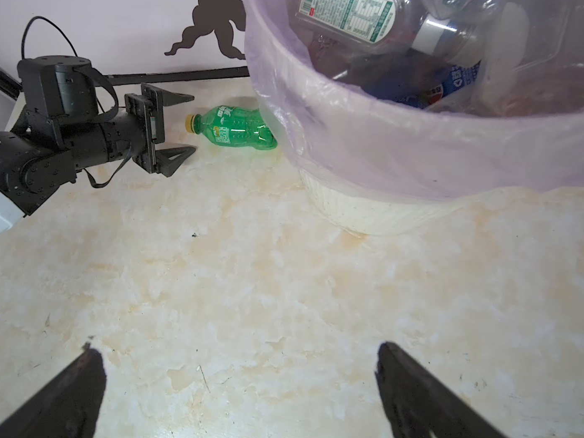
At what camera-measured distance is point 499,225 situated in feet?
1.365

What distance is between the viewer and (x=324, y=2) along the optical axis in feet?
0.761

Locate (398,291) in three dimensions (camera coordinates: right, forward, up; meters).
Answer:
(0.132, 0.404, -0.086)

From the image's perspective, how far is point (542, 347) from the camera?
38.2cm

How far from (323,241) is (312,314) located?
0.096 m

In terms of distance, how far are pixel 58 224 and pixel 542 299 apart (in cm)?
73.5

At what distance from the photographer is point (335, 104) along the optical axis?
14.4cm

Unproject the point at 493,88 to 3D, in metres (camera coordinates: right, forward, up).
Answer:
(0.129, 0.209, 0.082)

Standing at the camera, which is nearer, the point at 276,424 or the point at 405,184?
the point at 405,184

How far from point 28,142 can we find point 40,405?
0.325 metres

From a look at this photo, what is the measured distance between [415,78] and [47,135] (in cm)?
39.0

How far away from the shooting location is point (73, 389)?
2.79 inches

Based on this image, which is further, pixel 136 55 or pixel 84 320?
pixel 136 55

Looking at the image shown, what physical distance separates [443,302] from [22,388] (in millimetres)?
640

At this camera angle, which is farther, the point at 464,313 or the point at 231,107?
the point at 231,107

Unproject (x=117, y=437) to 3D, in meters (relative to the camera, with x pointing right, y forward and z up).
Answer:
(-0.248, 0.378, -0.291)

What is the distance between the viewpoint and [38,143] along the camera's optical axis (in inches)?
10.67

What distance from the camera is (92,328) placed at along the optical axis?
0.415m

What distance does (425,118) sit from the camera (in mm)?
132

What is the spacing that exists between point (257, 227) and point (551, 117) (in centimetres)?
34.9

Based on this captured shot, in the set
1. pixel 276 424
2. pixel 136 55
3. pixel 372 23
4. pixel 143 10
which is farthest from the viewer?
pixel 136 55

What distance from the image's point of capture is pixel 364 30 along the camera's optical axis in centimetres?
24.0

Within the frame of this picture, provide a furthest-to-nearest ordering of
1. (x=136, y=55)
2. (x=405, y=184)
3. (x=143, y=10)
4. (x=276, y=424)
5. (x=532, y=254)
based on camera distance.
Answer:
(x=136, y=55) > (x=143, y=10) > (x=532, y=254) > (x=276, y=424) > (x=405, y=184)
